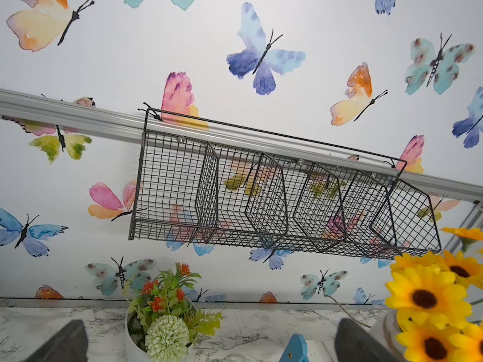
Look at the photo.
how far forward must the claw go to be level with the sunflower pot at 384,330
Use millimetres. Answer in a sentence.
In the pointing direction, the distance still to close between the jaws and the sunflower pot at 384,330 is 84 mm.

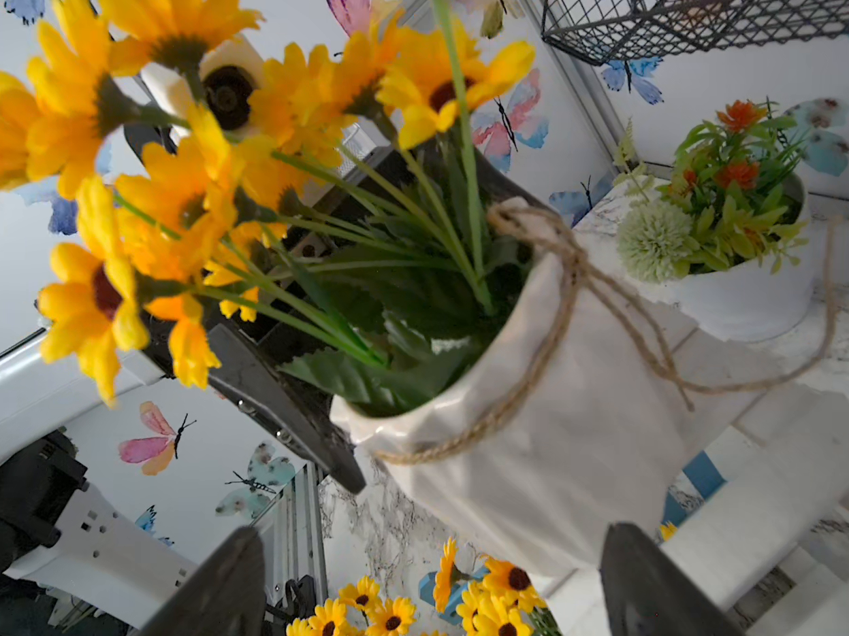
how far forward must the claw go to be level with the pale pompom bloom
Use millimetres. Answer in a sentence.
In the pointing direction, the distance still to close between the jaws and the pale pompom bloom is 293 mm.

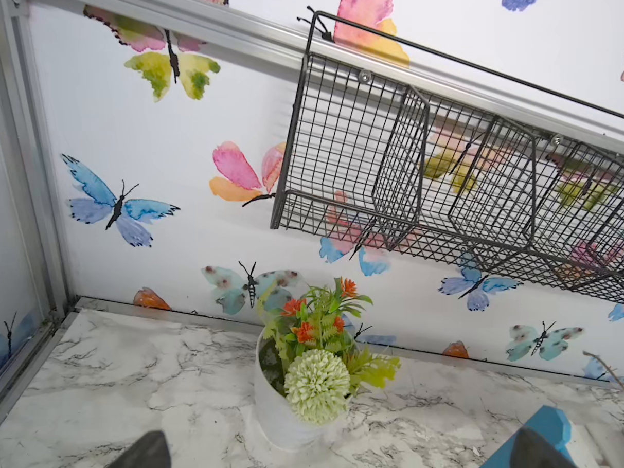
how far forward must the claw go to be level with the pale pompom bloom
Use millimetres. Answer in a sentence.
In the pointing direction, the distance still to close between the jaws and the pale pompom bloom is 178 mm.

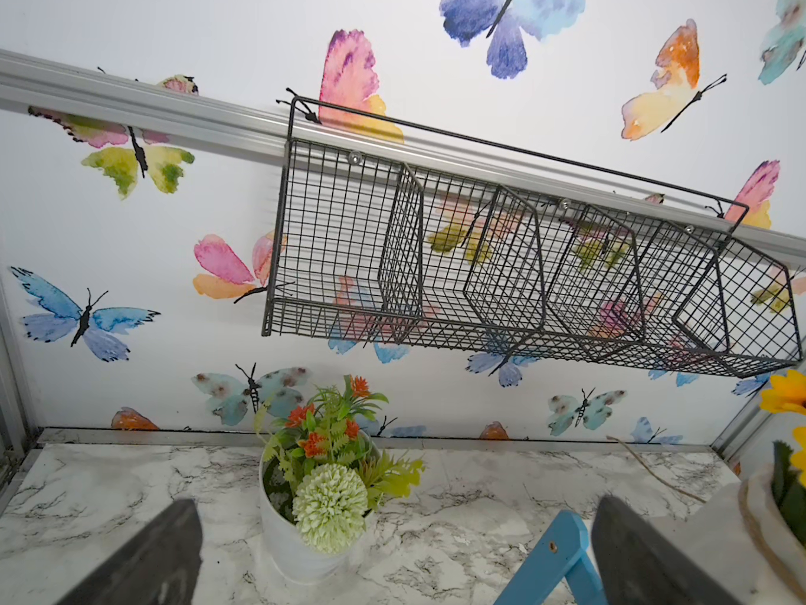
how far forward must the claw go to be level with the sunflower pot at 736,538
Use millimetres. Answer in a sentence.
In the pointing direction, the distance still to close between the jaws and the sunflower pot at 736,538 is 52 mm.

